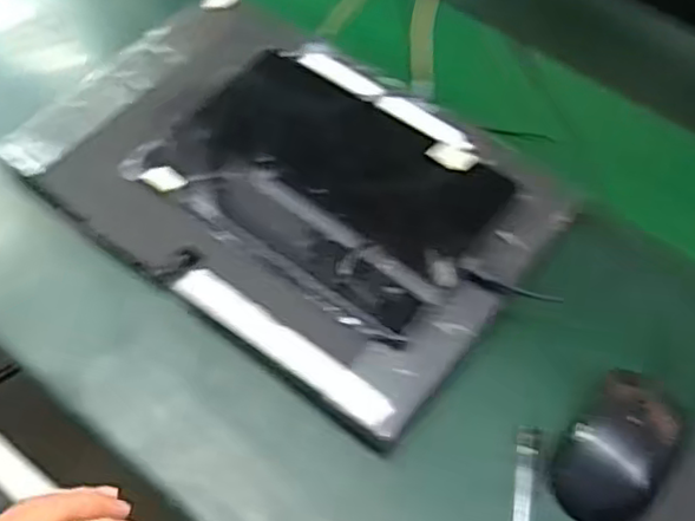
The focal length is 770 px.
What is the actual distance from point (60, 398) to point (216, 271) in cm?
13.8

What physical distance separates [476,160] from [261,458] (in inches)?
10.67

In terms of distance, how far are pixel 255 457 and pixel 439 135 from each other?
285 mm

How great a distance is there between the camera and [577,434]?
19.74 inches

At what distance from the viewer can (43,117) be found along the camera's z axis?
625 mm

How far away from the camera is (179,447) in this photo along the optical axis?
51.9cm

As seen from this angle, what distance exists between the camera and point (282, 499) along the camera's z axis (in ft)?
1.629

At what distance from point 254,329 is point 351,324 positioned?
6.8 cm

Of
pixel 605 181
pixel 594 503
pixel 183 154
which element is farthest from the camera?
pixel 605 181

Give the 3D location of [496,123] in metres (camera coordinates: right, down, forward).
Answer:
(0.119, -0.110, 0.618)

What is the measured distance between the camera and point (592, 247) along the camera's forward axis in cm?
59.0

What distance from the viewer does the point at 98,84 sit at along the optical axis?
0.655 meters

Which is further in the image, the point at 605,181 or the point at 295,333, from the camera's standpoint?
the point at 605,181

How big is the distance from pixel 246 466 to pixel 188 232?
17.1 cm

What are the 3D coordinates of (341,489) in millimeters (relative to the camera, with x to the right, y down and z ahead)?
(-4, 147, 497)

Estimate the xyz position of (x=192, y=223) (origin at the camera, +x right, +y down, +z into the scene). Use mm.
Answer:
(-113, -27, 565)

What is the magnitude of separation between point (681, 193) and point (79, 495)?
0.576 m

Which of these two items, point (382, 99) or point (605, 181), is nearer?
point (382, 99)

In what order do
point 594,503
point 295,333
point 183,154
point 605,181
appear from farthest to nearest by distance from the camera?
point 605,181 → point 183,154 → point 295,333 → point 594,503

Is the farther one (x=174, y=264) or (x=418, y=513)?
(x=174, y=264)

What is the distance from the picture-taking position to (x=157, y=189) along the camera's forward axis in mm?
575

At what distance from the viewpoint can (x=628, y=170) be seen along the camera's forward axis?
73.3 cm

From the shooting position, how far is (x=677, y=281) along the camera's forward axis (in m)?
0.574
